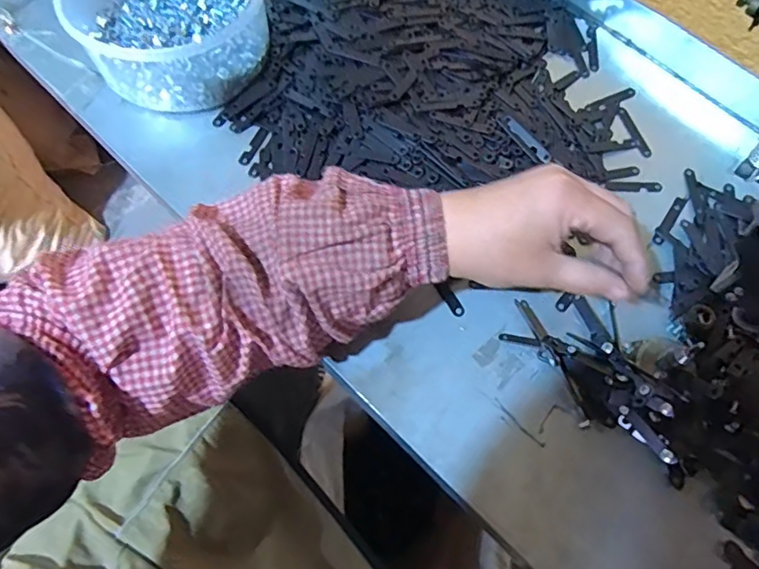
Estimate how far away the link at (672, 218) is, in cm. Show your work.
Edges: (680, 196), (656, 245)
Physical size ≈ 4.3 cm
Size in pixels = sqrt((680 - 656)^2 + (245 - 196)^2) = 55 px
Focal length ≈ 550 px
Distance = focal length * physical size / size in pixels = 550 * 4.3 / 55 = 43.0 cm
